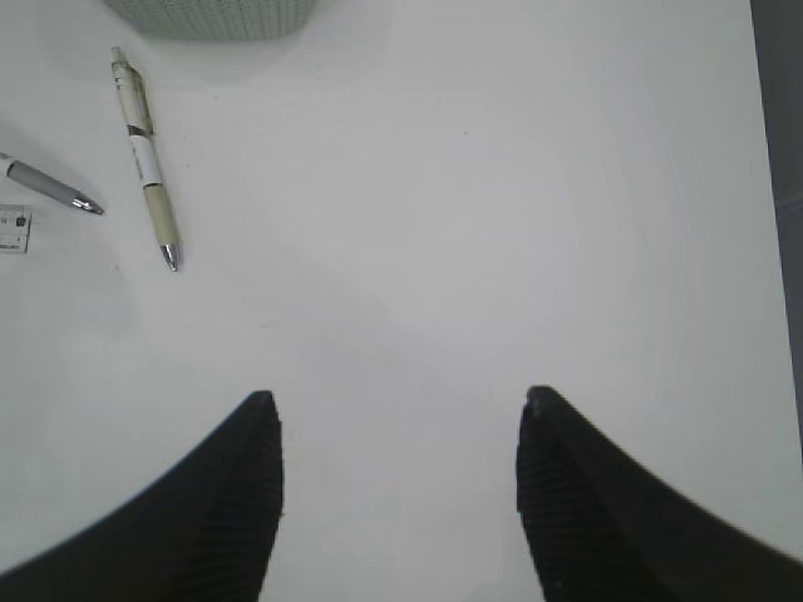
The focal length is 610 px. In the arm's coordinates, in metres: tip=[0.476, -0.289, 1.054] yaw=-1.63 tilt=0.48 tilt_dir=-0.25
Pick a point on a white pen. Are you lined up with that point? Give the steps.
White pen: pixel (127, 75)
Where the gripper would land: (348, 337)
Offset right in the picture ≈ -0.138 m
Offset up in the picture ≈ 0.167 m
Picture right, in the arm's axes = (cos(yaw), sin(yaw)) = (cos(-1.63), sin(-1.63)) = (-0.059, -0.998)
Picture up, in the arm's axes = (-sin(yaw), cos(yaw)) = (0.998, -0.059)
Move = offset right × picture right + offset up × picture up = -0.138 × (-0.059, -0.998) + 0.167 × (0.998, -0.059) = (0.175, 0.128) m
New position = tip + move = (0.476, -0.289) + (0.175, 0.128) = (0.651, -0.161) m
Distance to move = √(0.175² + 0.128²) = 0.217 m
Lined up (within 0.02 m)? 0.217 ≥ 0.02, so no
